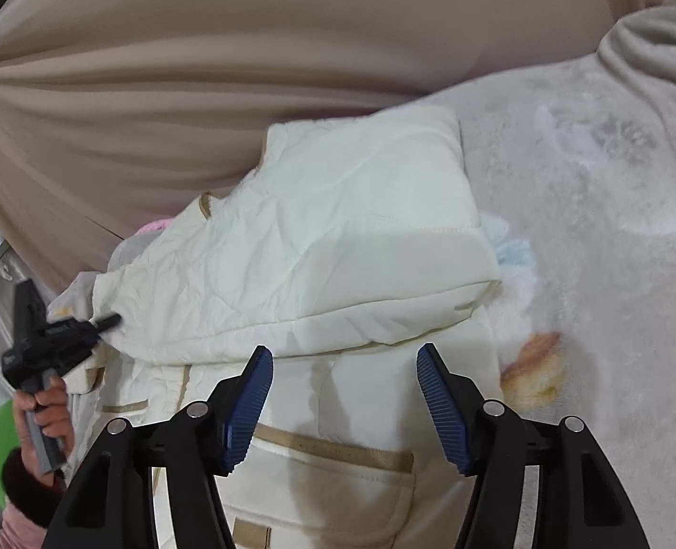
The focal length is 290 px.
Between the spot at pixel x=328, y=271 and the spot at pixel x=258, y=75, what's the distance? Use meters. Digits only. 0.263
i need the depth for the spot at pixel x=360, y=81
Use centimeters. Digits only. 29.2
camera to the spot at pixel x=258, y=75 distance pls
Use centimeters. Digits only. 27.9
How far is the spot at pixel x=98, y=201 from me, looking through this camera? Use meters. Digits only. 0.444
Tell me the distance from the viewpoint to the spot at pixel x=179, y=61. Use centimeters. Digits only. 24.6
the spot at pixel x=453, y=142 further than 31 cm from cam No.
